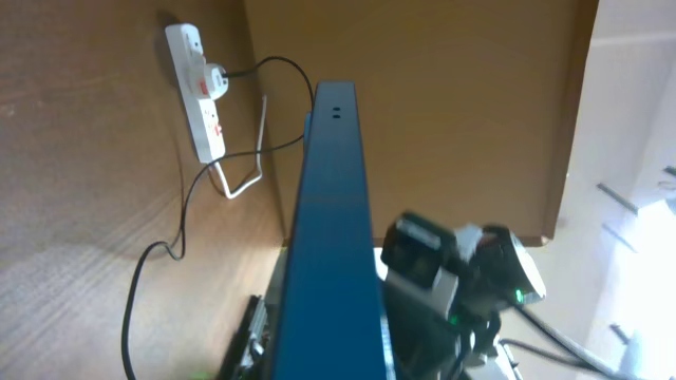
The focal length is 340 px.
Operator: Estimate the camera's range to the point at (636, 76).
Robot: Approximately 2.220 m.
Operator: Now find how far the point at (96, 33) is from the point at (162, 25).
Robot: Approximately 0.133 m.
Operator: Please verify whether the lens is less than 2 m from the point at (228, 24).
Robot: Yes.
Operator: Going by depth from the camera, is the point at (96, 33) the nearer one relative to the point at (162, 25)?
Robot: Yes.
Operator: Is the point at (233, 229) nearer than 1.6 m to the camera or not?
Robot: Yes.
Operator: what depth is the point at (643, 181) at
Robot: Approximately 2.475 m.
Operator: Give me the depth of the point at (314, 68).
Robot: Approximately 0.855 m.
